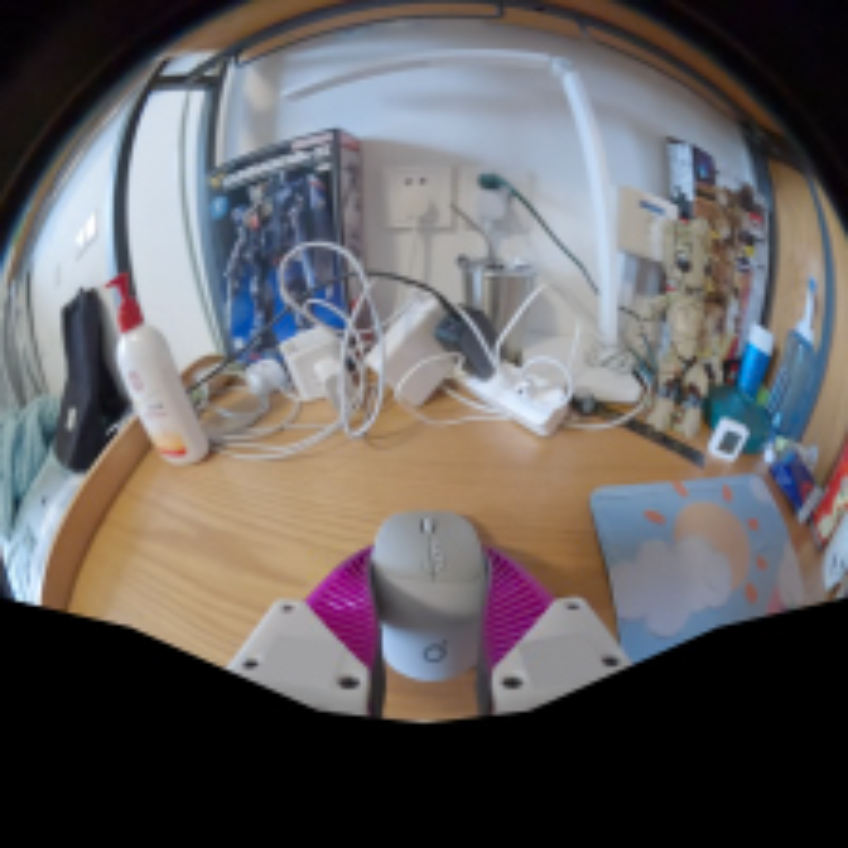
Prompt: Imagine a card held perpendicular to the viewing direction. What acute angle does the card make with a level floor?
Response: 52°.

